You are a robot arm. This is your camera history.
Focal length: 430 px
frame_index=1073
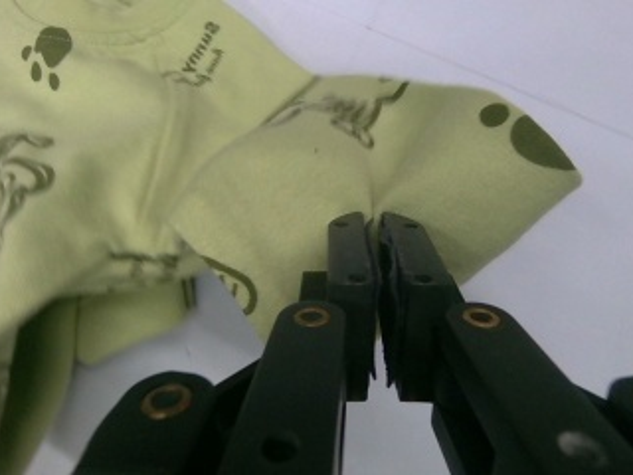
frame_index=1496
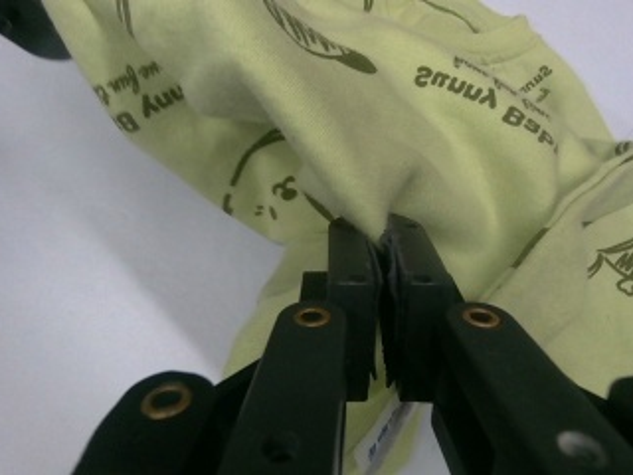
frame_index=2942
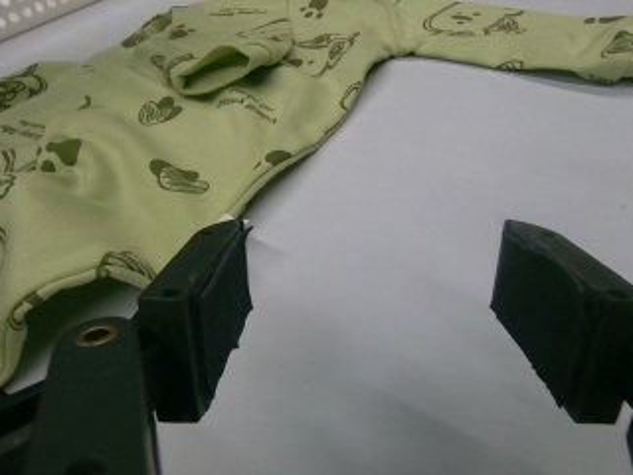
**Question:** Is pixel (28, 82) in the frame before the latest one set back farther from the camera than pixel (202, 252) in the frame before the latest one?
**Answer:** yes

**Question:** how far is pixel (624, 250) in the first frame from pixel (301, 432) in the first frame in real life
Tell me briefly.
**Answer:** ~18 cm

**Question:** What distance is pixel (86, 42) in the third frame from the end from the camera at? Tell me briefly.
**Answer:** The camera is 19 cm from pixel (86, 42) in the third frame from the end.

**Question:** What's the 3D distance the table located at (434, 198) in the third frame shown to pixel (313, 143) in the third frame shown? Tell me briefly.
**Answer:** Around 7 cm.

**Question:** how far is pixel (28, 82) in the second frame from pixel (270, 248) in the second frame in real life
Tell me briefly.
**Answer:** My estimate is 17 cm.

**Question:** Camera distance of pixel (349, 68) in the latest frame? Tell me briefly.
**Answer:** That's 27 cm.

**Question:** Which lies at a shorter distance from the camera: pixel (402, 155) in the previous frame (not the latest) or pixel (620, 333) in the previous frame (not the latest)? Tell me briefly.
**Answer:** Pixel (402, 155) in the previous frame (not the latest) is in front.

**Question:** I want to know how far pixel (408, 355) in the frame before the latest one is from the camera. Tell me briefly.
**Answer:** Around 8 cm.

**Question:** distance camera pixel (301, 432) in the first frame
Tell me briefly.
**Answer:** Close to 5 cm.

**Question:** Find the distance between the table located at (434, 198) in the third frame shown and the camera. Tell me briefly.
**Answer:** It's about 19 cm away.

